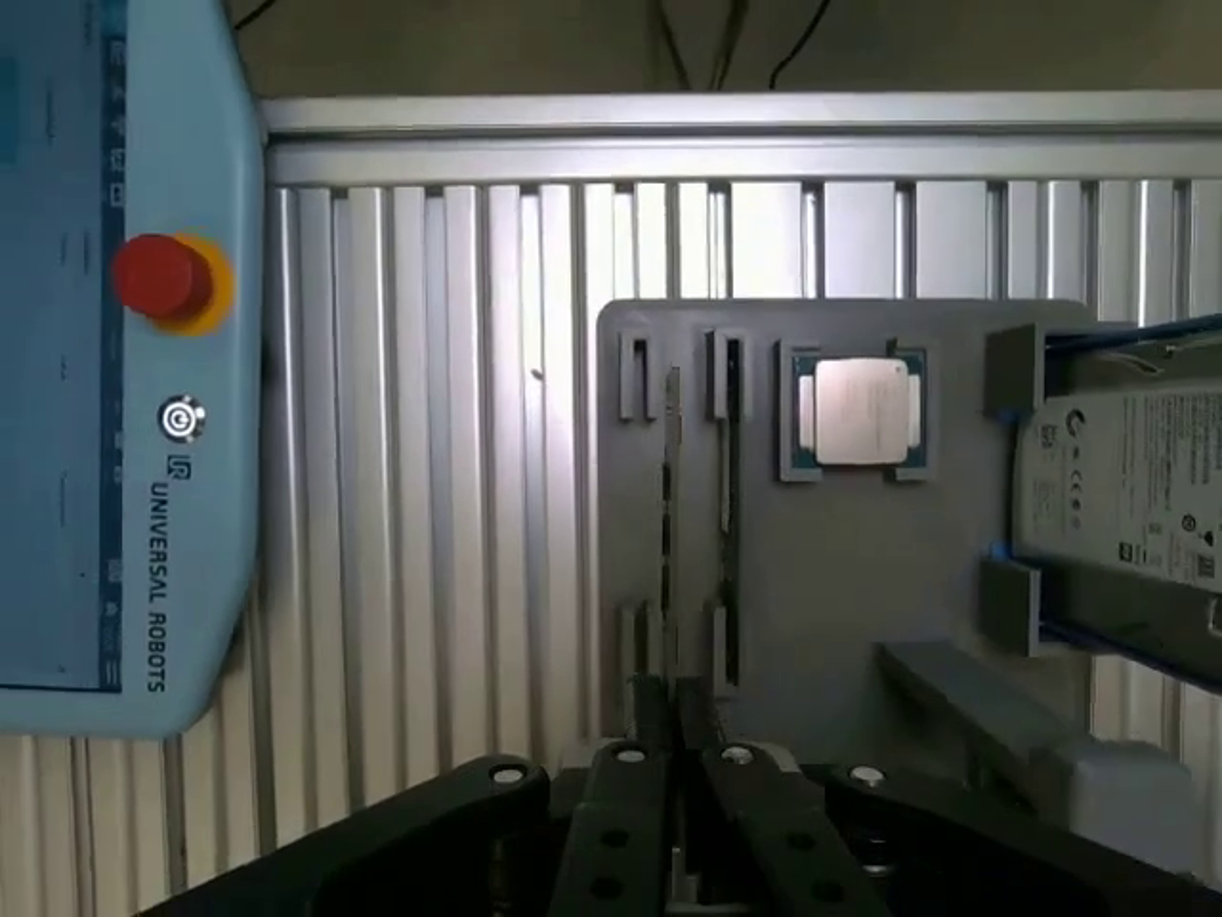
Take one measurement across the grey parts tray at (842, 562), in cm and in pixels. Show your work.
True span ≈ 17.0 cm
Edges: (600, 530), (1005, 530)
Apparent span = 1005 - 600 = 405 px
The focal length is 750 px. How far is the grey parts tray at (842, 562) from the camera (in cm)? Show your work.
Distance from the camera = focal length × true span / apparent span = 750 × 17.0 / 405 = 31.5 cm
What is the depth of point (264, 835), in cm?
32.6
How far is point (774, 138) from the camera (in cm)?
31.9
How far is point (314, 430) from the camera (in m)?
0.320
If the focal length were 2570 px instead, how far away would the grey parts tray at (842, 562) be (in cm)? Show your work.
Distance from the camera = focal length × true span / apparent span = 2570 × 17.0 / 405 = 107.9 cm
